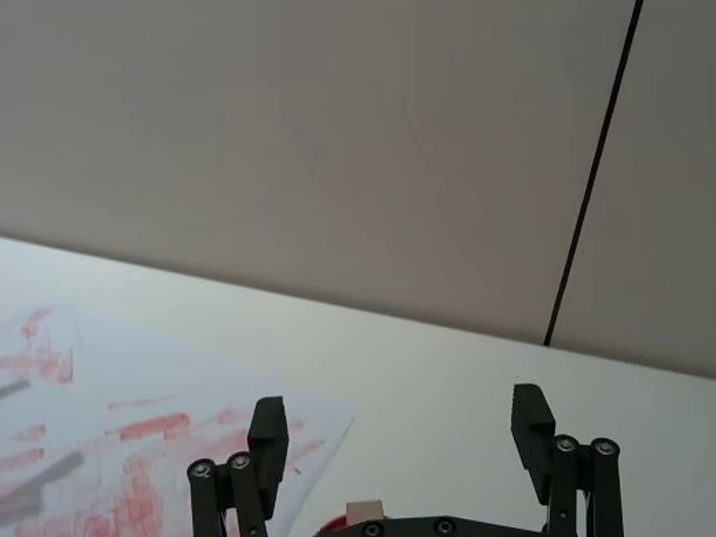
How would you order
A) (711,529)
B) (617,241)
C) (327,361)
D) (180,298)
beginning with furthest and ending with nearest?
1. (180,298)
2. (327,361)
3. (617,241)
4. (711,529)

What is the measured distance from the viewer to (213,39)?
0.38 m

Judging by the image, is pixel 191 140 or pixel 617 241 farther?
pixel 191 140

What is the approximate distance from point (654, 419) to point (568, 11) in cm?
27.0

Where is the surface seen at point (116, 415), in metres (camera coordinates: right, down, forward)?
(-0.159, 0.097, 0.364)

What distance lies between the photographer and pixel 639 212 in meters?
0.34

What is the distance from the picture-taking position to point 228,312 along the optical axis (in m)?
0.45

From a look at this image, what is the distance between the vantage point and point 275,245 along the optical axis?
45.8cm

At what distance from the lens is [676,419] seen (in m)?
0.36

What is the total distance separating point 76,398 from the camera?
14.78 inches

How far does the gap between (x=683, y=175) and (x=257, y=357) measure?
315 mm

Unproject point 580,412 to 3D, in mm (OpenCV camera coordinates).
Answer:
(154, 100, 366)

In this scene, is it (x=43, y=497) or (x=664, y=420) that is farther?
(x=664, y=420)

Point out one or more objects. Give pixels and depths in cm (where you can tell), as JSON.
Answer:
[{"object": "paper", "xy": [99, 475], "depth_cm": 32.7}, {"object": "stamp", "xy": [366, 510]}]

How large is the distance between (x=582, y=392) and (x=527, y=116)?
0.20 metres

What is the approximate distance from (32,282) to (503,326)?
40.2cm

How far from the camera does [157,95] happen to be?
16.31 inches

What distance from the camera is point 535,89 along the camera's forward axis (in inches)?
12.72
